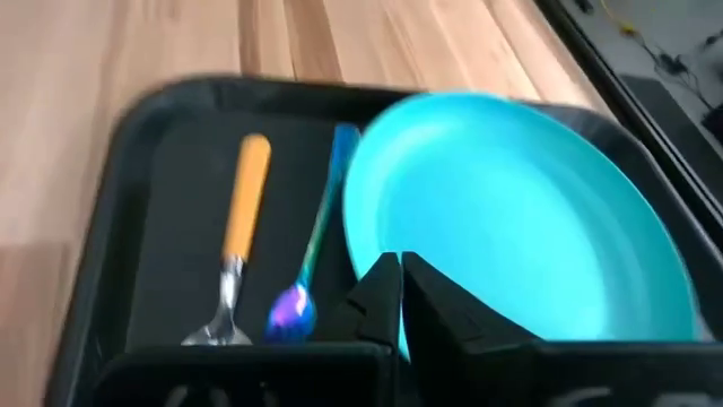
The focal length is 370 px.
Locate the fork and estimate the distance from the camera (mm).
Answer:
(319, 231), 245 mm

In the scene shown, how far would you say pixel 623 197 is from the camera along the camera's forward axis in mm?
300

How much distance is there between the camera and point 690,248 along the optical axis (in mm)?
313

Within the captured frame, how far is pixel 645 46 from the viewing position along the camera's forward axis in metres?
2.691

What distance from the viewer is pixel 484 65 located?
40.6cm

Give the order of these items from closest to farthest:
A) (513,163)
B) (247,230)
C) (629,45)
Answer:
(247,230) → (513,163) → (629,45)

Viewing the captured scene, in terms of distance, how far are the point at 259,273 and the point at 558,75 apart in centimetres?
41.6

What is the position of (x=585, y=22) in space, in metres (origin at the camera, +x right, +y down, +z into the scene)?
(1.570, -1.327, 2.633)

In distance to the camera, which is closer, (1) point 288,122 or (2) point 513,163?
(1) point 288,122

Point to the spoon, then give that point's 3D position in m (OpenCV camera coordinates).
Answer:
(241, 215), at (-0.080, 0.006, 0.229)

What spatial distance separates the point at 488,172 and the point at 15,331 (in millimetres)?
317

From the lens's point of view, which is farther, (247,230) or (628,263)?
(628,263)

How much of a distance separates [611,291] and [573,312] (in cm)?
3.8

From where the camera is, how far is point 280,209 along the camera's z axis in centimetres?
24.8

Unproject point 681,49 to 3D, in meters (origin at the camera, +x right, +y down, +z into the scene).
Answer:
(2.438, -1.217, 2.835)

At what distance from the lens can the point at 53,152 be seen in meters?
0.228

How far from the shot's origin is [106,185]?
20.4 cm

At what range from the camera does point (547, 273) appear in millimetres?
273

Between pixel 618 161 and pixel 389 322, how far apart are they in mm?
396
